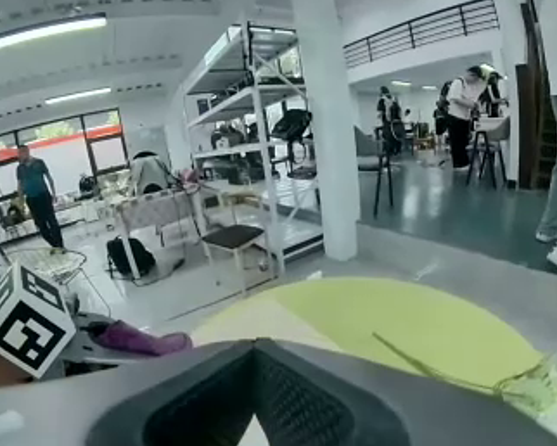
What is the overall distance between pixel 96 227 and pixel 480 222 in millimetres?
5425

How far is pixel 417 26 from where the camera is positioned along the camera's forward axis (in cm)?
526.6

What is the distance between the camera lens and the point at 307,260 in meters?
2.231

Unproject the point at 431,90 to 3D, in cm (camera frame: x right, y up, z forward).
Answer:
(492.4, 412.7, 718.3)

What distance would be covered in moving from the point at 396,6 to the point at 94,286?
850.9 cm

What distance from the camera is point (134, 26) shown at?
2.520 m

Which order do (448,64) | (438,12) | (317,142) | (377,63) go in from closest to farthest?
1. (317,142)
2. (438,12)
3. (448,64)
4. (377,63)

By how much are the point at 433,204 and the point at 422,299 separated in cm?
212.6

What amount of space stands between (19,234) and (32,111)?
8.225 feet

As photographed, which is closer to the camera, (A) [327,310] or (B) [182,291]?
(A) [327,310]

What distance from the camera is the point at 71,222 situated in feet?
14.931

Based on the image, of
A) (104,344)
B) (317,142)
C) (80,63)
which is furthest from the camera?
(80,63)

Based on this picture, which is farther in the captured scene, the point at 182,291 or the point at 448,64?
the point at 448,64

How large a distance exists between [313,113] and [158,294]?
1887mm

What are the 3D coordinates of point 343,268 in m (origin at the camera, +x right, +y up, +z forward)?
(0.511, -0.361, 2.029)

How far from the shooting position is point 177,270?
232.3cm

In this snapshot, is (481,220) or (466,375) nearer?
(466,375)

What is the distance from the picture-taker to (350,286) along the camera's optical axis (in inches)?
22.50

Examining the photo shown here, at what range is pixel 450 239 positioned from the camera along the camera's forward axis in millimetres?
1588

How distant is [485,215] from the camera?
184.3cm

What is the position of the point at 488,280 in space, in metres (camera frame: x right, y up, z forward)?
(1.263, -0.354, 1.346)

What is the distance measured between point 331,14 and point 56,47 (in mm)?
3392

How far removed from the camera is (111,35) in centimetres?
253.5
